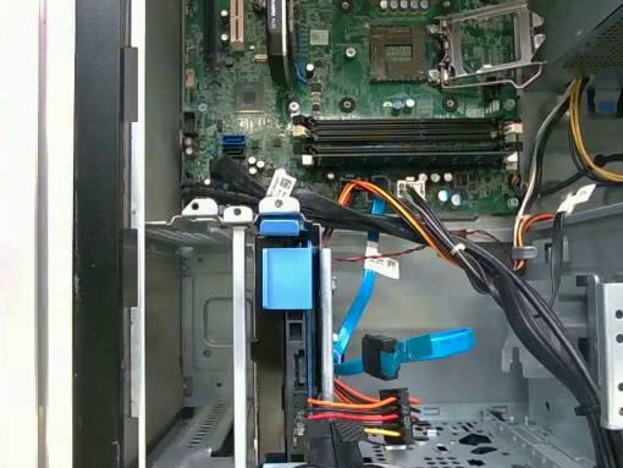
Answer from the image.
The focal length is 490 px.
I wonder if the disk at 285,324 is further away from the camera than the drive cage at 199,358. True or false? false
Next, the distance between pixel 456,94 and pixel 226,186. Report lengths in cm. Roughly 18 centimetres.
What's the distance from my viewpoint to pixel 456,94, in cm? I'd estimate 36 centimetres.
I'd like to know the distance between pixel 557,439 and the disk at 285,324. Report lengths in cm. 21 centimetres
